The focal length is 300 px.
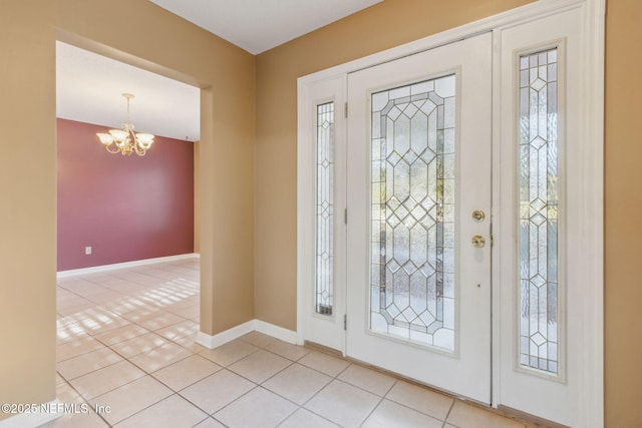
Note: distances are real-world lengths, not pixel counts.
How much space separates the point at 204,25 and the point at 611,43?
8.43 ft

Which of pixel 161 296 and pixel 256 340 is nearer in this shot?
pixel 256 340

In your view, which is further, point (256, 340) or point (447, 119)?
point (256, 340)

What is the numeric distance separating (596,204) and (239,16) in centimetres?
255

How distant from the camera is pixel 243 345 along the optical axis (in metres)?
2.53

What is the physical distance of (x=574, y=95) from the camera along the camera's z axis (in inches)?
58.7

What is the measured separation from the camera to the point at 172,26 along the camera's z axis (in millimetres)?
2162

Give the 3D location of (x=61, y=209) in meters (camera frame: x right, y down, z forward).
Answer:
(-4.32, -0.07, 4.92)

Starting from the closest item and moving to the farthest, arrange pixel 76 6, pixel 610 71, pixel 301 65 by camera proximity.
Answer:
pixel 610 71 → pixel 76 6 → pixel 301 65

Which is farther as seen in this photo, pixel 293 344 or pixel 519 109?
pixel 293 344

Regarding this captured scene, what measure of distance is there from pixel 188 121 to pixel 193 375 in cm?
429

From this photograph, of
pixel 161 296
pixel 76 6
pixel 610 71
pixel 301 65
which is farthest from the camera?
pixel 161 296

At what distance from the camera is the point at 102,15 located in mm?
1821

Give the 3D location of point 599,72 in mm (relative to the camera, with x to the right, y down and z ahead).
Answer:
(1349, -685, 1432)

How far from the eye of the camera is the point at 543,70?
1584 millimetres

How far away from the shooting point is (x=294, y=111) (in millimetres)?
2525

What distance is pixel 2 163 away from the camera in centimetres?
149

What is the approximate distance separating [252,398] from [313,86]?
2.29 m

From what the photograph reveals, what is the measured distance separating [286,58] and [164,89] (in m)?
1.94

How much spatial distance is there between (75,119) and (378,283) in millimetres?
5751

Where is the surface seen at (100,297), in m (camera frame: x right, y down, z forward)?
(-2.88, 1.09, 3.86)

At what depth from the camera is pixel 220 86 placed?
2.51 metres

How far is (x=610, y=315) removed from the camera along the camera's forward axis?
1436 millimetres
